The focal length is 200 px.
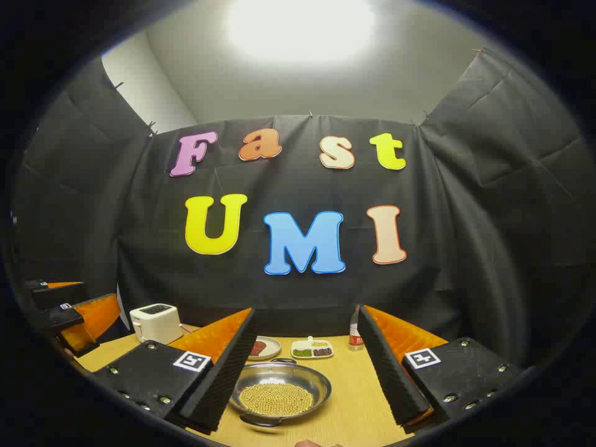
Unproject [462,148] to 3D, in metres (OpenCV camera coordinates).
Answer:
(0.823, -0.439, 0.684)

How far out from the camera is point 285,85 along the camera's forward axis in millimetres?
1880

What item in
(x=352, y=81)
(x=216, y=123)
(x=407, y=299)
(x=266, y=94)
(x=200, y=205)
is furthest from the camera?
(x=266, y=94)

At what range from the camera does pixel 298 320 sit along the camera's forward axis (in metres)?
0.786

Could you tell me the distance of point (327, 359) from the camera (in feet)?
1.824

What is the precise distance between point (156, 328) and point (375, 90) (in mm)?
3015

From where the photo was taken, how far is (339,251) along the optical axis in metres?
0.853

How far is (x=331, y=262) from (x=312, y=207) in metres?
0.297

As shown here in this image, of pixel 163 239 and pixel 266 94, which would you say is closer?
pixel 163 239

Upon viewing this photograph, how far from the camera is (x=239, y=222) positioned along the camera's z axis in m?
0.899

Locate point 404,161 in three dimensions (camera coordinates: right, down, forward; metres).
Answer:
(0.602, -0.405, 0.977)

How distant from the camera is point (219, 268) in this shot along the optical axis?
33.20 inches

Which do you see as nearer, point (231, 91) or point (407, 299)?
point (407, 299)

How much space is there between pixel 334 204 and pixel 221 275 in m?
0.644

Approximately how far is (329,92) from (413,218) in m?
2.121

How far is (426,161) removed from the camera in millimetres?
904

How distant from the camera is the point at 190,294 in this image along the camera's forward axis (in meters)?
0.804

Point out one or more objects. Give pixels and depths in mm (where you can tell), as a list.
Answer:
- divided dish [311, 348]: 627 mm
- shallow steel pot [280, 390]
- bottle [355, 335]
- white toaster [156, 323]: 498 mm
